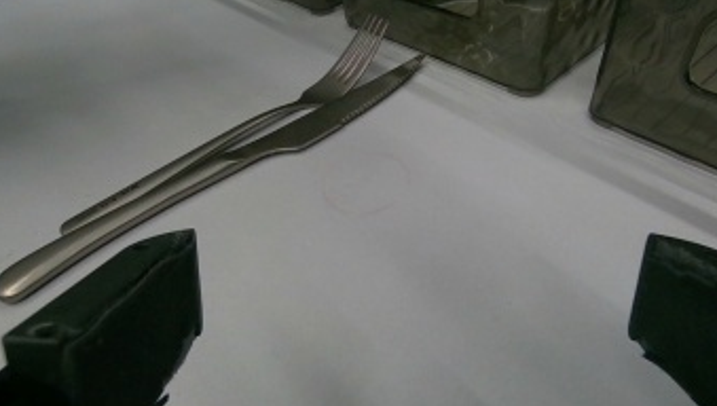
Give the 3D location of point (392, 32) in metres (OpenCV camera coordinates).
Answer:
(0.021, -0.103, 0.281)

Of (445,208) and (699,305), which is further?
(445,208)

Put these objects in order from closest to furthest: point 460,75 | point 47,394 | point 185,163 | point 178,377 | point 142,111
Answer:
point 47,394, point 178,377, point 185,163, point 460,75, point 142,111

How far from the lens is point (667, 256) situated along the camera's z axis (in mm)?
73

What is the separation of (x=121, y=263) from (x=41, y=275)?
15.4 centimetres

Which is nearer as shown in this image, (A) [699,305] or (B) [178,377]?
(A) [699,305]

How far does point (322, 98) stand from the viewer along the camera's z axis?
25.4cm

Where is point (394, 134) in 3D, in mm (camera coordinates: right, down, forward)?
(18, -34, 226)

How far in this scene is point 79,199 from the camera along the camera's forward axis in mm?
227

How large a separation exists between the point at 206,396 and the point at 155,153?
5.62 inches

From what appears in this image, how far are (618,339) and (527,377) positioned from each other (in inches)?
1.24

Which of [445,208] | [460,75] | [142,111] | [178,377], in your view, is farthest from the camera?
[142,111]

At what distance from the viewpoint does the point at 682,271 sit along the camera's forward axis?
70 mm

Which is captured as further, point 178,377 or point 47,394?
point 178,377

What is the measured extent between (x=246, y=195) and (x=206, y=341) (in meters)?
0.072

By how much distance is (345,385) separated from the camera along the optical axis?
14.4cm

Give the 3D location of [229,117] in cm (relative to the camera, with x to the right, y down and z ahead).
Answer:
(-7.1, -4.7, 25.7)

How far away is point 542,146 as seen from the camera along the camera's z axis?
0.670 ft

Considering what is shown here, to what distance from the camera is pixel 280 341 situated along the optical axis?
0.158 m

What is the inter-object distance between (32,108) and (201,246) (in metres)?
0.190

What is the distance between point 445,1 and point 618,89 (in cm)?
15.3

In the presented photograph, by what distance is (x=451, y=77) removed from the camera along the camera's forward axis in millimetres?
252

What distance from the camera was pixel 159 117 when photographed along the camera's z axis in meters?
0.267
